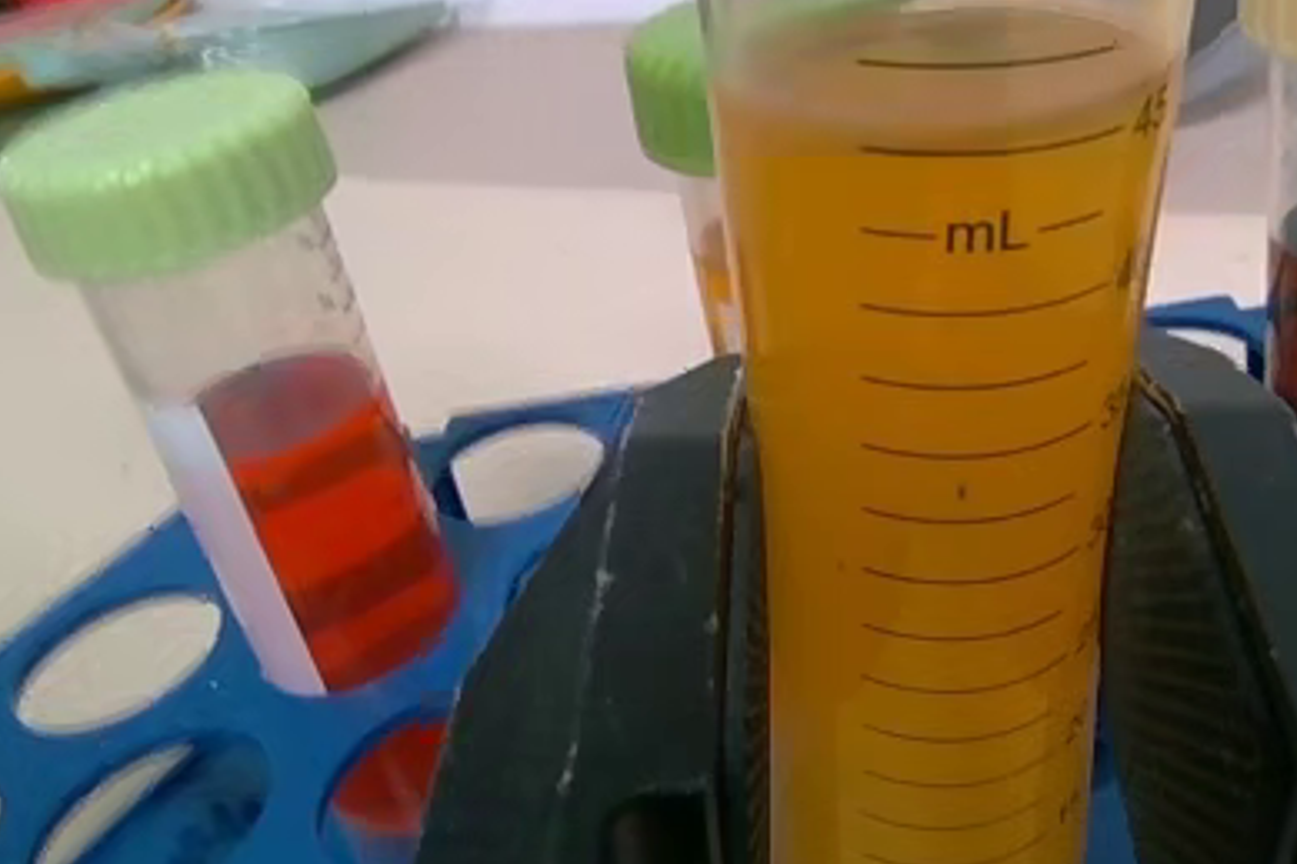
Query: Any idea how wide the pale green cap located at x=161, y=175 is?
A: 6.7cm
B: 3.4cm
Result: B
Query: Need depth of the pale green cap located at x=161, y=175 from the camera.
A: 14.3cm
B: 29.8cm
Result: A
